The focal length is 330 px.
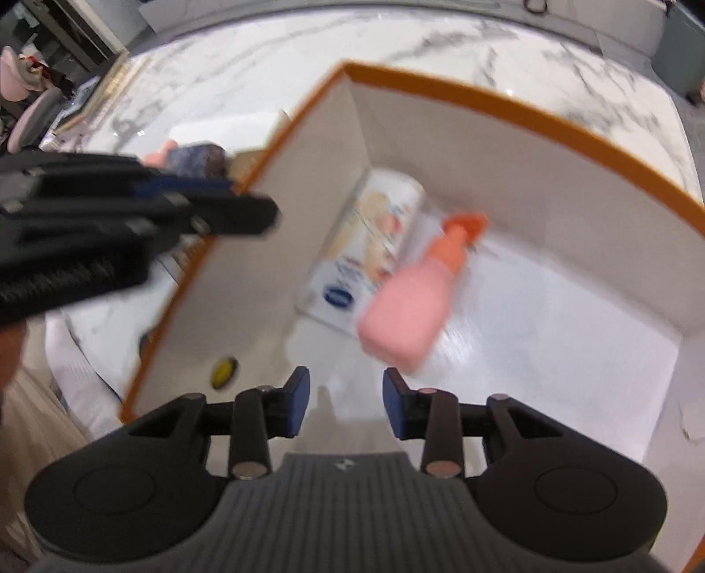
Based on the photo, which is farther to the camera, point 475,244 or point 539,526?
point 475,244

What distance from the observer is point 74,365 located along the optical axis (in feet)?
0.864

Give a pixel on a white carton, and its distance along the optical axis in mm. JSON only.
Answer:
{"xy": [366, 251], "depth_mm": 197}

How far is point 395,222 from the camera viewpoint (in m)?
0.192

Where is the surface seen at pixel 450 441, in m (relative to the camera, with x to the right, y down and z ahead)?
(0.024, 0.033, 0.068)

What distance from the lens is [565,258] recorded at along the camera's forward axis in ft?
0.601

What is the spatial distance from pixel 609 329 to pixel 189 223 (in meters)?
0.237

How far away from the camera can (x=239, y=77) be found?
33.0 centimetres

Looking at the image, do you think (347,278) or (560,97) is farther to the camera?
(560,97)

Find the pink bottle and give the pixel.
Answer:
(410, 304)

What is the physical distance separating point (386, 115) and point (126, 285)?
0.515 ft

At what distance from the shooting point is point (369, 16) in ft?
1.051

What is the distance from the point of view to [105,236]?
5.7cm

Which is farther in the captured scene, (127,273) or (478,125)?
(478,125)

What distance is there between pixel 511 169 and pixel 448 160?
0.123ft

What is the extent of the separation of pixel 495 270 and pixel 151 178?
0.640 ft

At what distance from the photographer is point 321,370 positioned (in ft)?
0.665

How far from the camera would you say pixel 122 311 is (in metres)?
0.263

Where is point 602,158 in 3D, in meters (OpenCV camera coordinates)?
(0.112, -0.061, 0.103)
